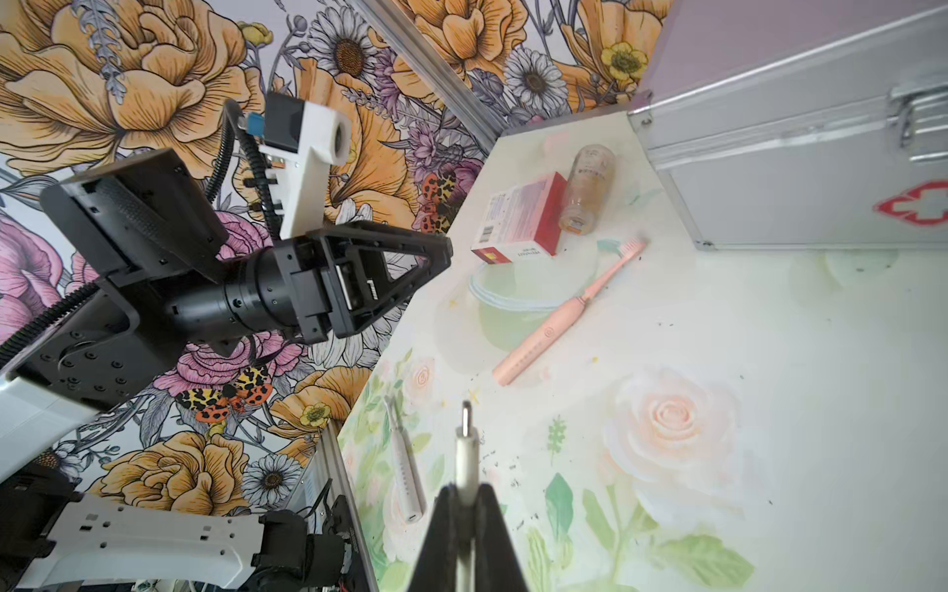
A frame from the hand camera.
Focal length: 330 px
To pick up the bottle, how wide is it across? Tell me briefly.
A grasp on the bottle requires a jaw opening of about 5.2cm.

